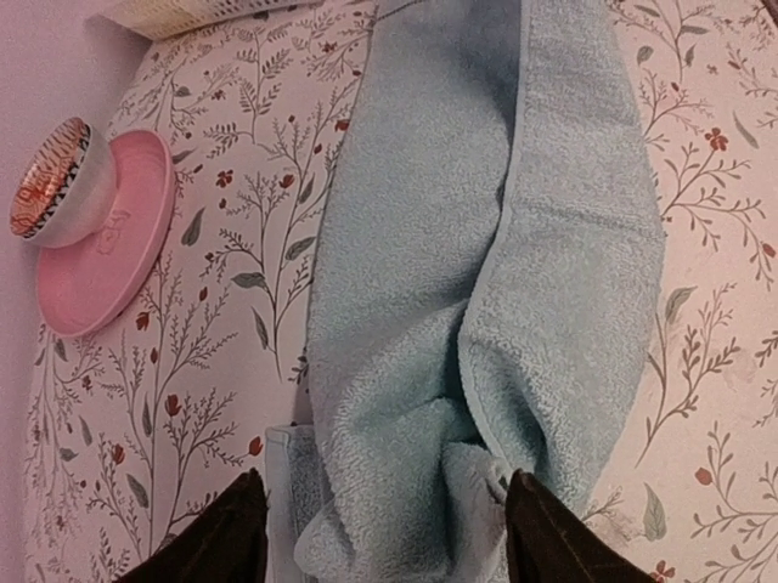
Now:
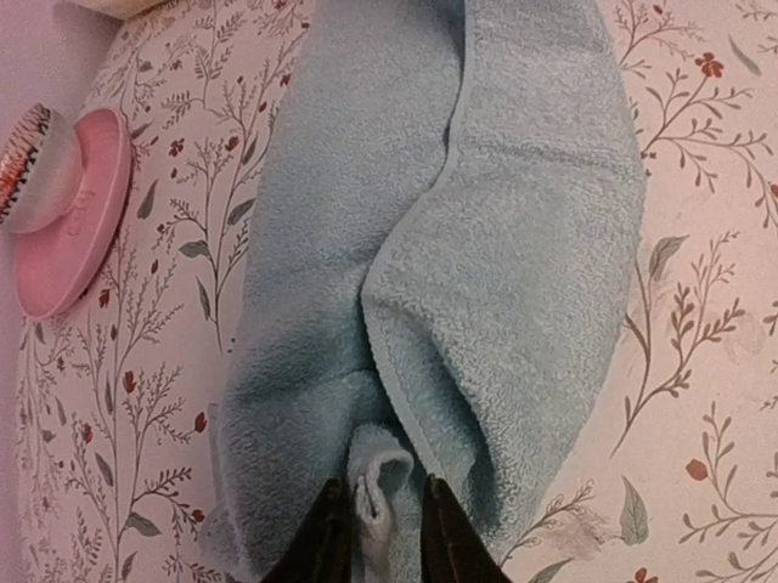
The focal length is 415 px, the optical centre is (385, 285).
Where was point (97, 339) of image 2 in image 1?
[134, 361]
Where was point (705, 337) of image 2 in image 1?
[709, 369]
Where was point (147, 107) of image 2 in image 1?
[188, 134]
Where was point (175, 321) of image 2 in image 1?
[228, 348]
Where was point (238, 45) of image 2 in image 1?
[287, 84]
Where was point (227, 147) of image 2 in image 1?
[282, 184]
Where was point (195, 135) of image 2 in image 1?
[244, 168]
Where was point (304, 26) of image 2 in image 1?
[355, 73]
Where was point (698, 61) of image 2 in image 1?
[707, 135]
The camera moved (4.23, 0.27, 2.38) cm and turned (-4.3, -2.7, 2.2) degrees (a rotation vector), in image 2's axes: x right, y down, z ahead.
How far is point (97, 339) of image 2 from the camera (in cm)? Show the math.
Same point in image 1: (134, 361)
Lens distortion: too large to triangulate
Estimated depth ≈ 26.0 cm
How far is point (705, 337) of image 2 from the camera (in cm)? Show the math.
Same point in image 1: (709, 369)
Lens distortion: too large to triangulate
Estimated depth ≈ 13.5 cm
